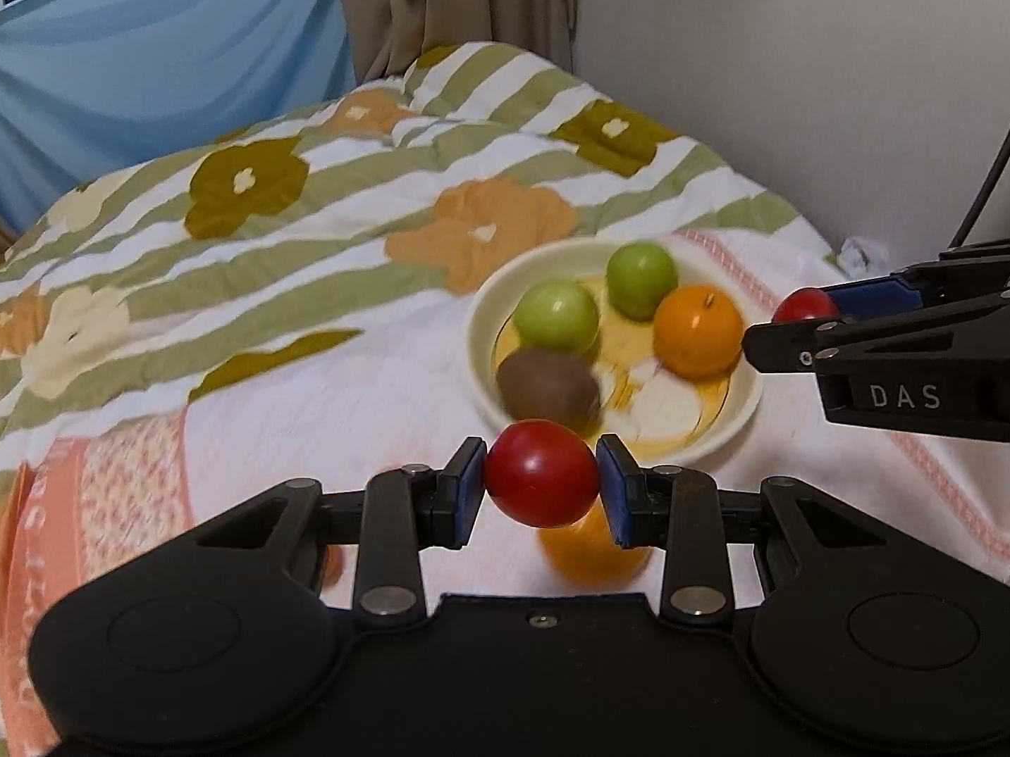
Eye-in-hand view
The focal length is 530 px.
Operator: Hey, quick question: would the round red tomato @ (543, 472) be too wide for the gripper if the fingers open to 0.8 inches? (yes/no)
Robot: yes
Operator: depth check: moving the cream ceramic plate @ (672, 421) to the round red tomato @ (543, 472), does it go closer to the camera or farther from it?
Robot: closer
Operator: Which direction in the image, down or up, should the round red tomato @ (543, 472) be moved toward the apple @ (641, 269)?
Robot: up
